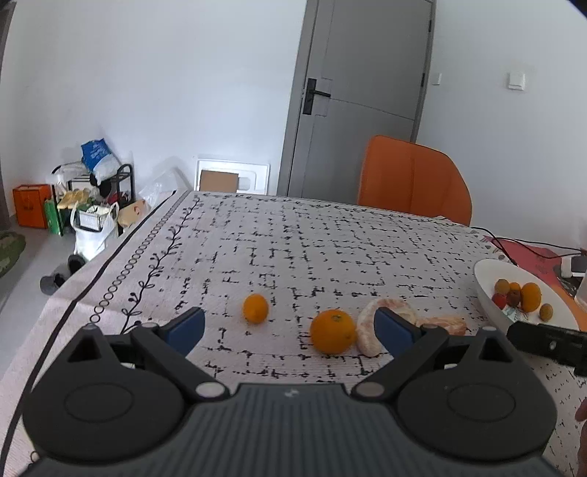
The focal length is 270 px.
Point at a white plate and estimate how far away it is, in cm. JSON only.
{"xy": [488, 270], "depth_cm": 33.2}
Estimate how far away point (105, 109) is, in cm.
135.7
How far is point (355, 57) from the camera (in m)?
1.386
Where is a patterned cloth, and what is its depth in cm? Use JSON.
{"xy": [206, 250], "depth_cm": 32.7}
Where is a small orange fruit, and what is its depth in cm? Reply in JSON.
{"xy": [333, 332], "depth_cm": 20.5}
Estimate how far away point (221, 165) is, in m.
1.643
